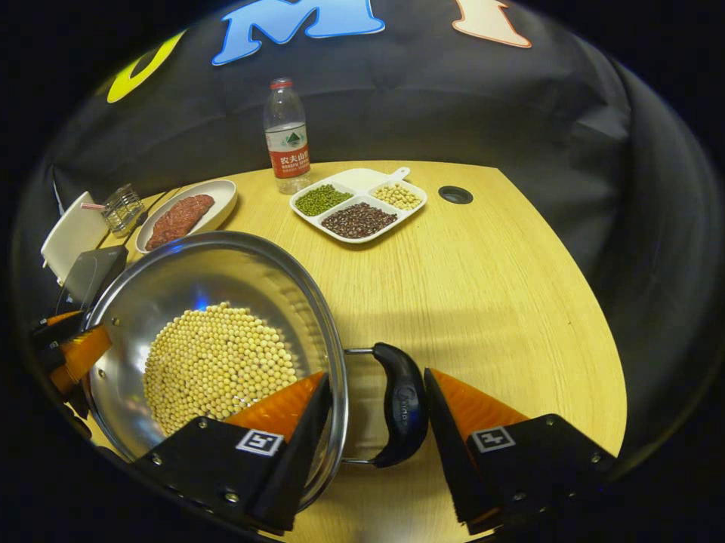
Question: Measure the wooden table @ column 492, row 286 to point column 200, row 159, straight line. A rough figure will do. Use a full sentence.
Answer: From the wooden table @ column 492, row 286 to point column 200, row 159 it is 0.64 m.

Question: Depth of the wooden table @ column 492, row 286 from the viewer? A rough figure will do. Use a full sentence.
Answer: The distance between the lens and the wooden table @ column 492, row 286 is 0.22 m.

Question: What's the distance to point column 232, row 367 from the camera position? A rough figure will do. Use a full sentence.
Answer: In camera coordinates, point column 232, row 367 has a depth of 0.17 m.

Question: So which is further, point column 271, row 352 or point column 200, row 159? Use a full sentence.
Answer: Looking at point column 271, row 352 and point column 200, row 159, the one further back is point column 200, row 159.

Question: how far away is point column 272, row 430 from the camera in this shot
A rough figure will do. Use a full sentence.
Answer: From the viewpoint of this photo, point column 272, row 430 is 0.08 m away.

Question: Based on this photo, what's the distance between point column 460, row 332 and point column 232, row 367? A rough figure will do. Use a full sentence.
Answer: From point column 460, row 332 to point column 232, row 367 it is 0.20 m.

Question: I need the depth offset of point column 306, row 115 relative to point column 460, row 332, please. A rough figure will do. Use a full sentence.
Answer: The camera's distance to point column 306, row 115 is greater than its distance to point column 460, row 332 by 0.18 m.

